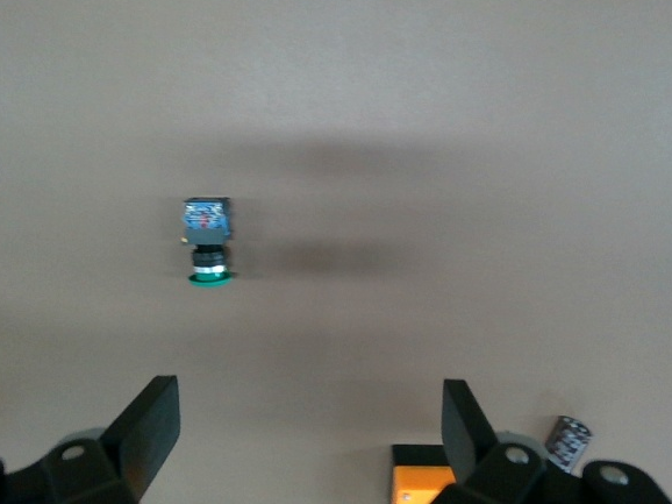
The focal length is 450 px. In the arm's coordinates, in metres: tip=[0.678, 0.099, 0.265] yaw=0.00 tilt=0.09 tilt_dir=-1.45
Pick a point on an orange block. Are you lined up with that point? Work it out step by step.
Orange block: at (423, 484)
Where the gripper would land: (327, 231)
Gap right in the image ~ 0.090 m
Gap up in the image ~ -0.245 m
Image right, in the arm's axes = (cos(yaw), sin(yaw)) = (cos(0.00), sin(0.00)) = (1.000, 0.000)
Image up, in the arm's axes = (-sin(yaw), cos(yaw)) = (0.000, 1.000)
Move = gap right * image right + gap up * image up = 0.090 * (1.000, 0.000) + (-0.245) * (0.000, 1.000) = (0.090, -0.245) m
Goal = tip + move = (0.678, 0.099) + (0.090, -0.245) = (0.768, -0.146) m
Length of the move = sqrt(0.090**2 + (-0.245)**2) = 0.261 m
Lined up (within 0.02 m)? 0.261 >= 0.02, so no
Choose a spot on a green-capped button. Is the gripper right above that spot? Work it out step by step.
Green-capped button: at (208, 242)
Where the gripper would land: (327, 231)
Gap right in the image ~ -0.104 m
Gap up in the image ~ -0.002 m
Image right, in the arm's axes = (cos(yaw), sin(yaw)) = (cos(0.00), sin(0.00)) = (1.000, 0.000)
Image up, in the arm's axes = (-sin(yaw), cos(yaw)) = (0.000, 1.000)
Move = gap right * image right + gap up * image up = -0.104 * (1.000, 0.000) + (-0.002) * (0.000, 1.000) = (-0.104, -0.002) m
Goal = tip + move = (0.678, 0.099) + (-0.104, -0.002) = (0.574, 0.097) m
Length of the move = sqrt((-0.104)**2 + (-0.002)**2) = 0.104 m
Lined up (within 0.02 m)? 0.104 >= 0.02, so no
